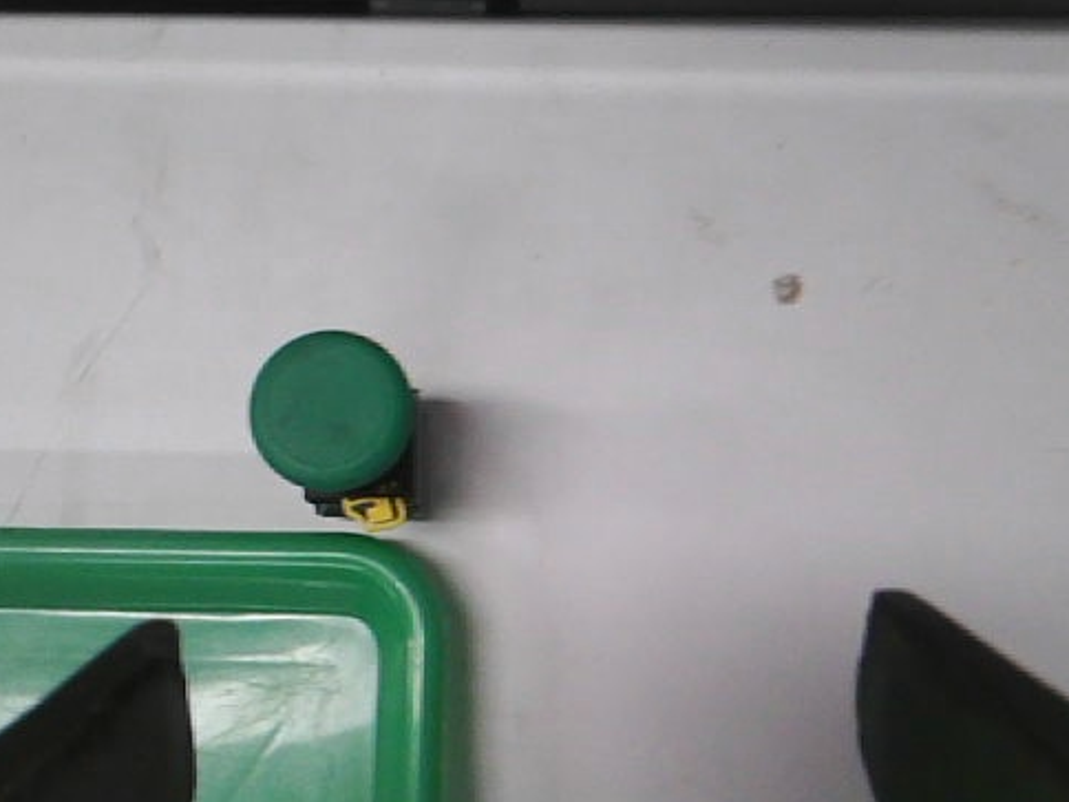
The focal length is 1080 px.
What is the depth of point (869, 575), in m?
0.32
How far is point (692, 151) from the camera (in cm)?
35.0
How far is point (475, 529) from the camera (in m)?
0.32
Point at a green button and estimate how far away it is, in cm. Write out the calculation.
Pixel: (332, 396)
Endpoints: (250, 412), (411, 412)
Span in the image = 411 - 250 = 161 px
True span ~ 3.7 cm
Depth = focal length * true span / span in the image = 1080 * 3.7 / 161 = 24.8 cm
